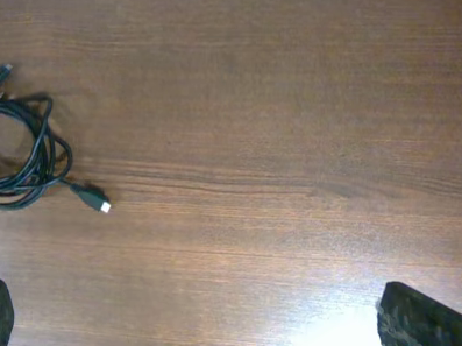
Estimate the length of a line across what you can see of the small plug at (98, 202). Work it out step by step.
Physical size ~ 4.4 cm
Edge pixels: (82, 186), (108, 211)
Size in pixels = sqrt((108 - 82)**2 + (211 - 186)**2) = 36 px
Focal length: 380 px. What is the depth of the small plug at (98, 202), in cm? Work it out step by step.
Depth = focal length * physical size / size in pixels = 380 * 4.4 / 36 = 46.4 cm
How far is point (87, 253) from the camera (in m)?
0.455
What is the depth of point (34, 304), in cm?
45.6
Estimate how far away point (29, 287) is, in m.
0.458
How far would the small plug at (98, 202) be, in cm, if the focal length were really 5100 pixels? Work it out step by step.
Depth = focal length * physical size / size in pixels = 5100 * 4.4 / 36 = 623.3 cm
